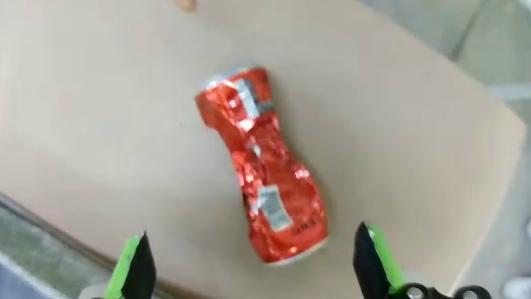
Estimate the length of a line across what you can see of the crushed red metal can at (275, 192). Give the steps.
Real span ≈ 11.7 cm
Edges: (229, 76), (300, 255)
Span in the image = √((300 - 229)² + (255 - 76)²) = 193 px
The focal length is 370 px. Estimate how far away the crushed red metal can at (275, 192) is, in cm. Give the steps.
Depth = focal length · real span / span in the image = 370 · 11.7 / 193 = 22.4 cm
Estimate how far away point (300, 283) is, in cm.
26.7
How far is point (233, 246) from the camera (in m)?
0.27
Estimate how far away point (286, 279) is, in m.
0.27
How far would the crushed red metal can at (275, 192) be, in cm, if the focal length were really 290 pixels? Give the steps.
Depth = focal length · real span / span in the image = 290 · 11.7 / 193 = 17.6 cm
